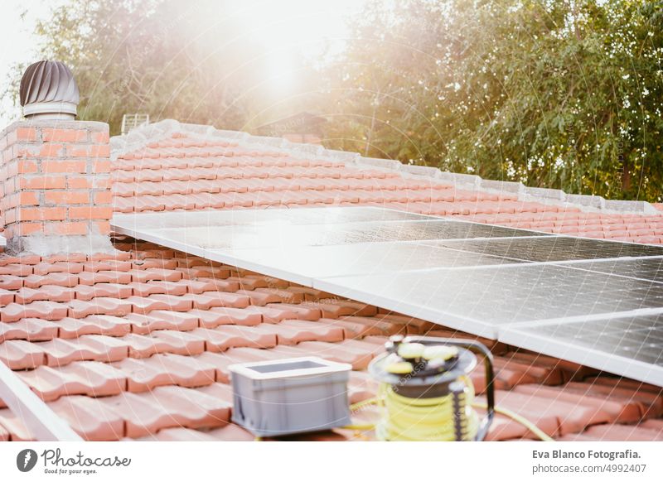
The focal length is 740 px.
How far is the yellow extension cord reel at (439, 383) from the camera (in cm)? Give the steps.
Edges: (368, 371), (494, 371)
Actual size ≈ 35.1 cm
Size in pixels = 494 - 368 = 126 px
Depth = focal length * actual size / size in pixels = 740 * 35.1 / 126 = 206.1 cm
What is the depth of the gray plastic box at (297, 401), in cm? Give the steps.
Edges: (232, 402), (348, 390)
Actual size ≈ 33.9 cm
Size in pixels = sqrt((348 - 232)^2 + (402 - 390)^2) = 117 px
Depth = focal length * actual size / size in pixels = 740 * 33.9 / 117 = 214.4 cm
